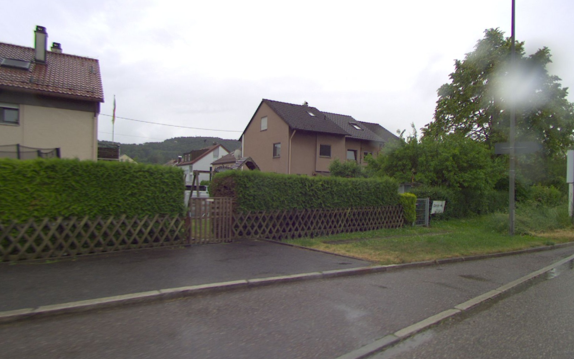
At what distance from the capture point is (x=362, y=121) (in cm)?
4573

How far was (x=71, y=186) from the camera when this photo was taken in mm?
6464

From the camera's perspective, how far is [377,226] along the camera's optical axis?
12.7 metres

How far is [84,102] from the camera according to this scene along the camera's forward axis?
18654 millimetres

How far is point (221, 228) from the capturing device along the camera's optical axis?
8.39 meters

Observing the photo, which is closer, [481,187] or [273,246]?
[273,246]

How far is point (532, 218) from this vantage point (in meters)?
12.6

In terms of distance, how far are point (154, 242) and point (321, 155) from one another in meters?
26.6

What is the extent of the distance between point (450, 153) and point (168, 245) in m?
12.6

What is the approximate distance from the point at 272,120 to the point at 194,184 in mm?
21057

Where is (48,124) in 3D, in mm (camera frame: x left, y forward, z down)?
(11619, 17907, -2556)

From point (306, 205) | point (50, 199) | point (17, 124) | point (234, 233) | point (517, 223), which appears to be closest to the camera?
point (50, 199)

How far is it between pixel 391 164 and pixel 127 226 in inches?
483

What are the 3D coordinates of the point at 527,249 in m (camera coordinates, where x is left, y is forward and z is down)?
(-5.94, 9.14, 1.67)

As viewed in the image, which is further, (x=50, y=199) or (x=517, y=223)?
(x=517, y=223)

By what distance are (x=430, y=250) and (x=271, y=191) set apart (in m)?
3.95

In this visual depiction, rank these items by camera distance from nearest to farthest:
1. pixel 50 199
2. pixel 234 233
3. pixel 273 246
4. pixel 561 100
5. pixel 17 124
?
pixel 50 199, pixel 273 246, pixel 234 233, pixel 17 124, pixel 561 100

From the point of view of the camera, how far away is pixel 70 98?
58.6ft

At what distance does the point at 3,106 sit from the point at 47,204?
48.4ft

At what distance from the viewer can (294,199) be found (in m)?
9.91

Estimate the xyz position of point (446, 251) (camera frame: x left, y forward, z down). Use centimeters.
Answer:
(-348, 804, 152)

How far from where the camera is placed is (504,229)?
40.9ft

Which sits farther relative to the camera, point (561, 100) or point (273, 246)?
point (561, 100)
